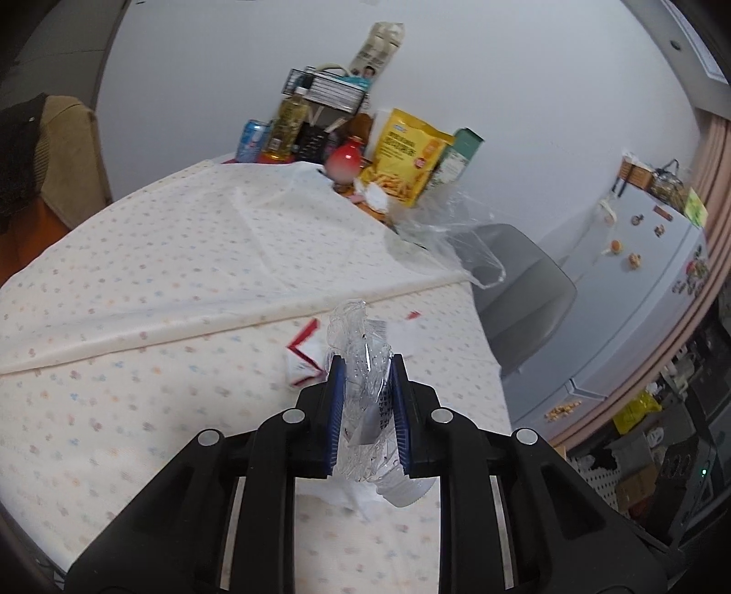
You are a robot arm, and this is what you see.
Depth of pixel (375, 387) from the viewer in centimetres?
10.4
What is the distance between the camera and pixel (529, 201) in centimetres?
100.2
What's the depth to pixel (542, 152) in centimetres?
87.1
